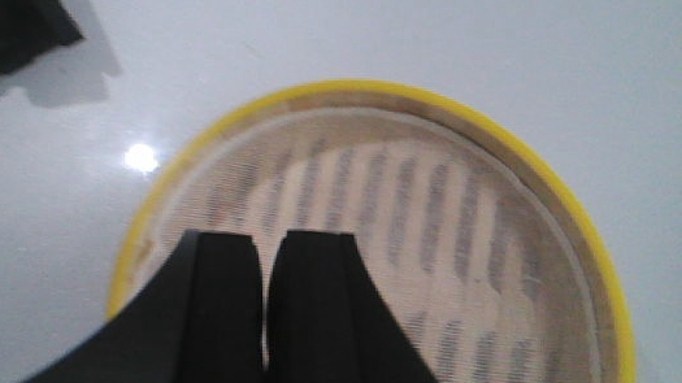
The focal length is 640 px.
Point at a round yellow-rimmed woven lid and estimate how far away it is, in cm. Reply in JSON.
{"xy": [487, 260], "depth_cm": 29.4}
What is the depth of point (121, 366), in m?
0.076
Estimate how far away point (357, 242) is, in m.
0.325
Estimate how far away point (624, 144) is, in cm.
40.0
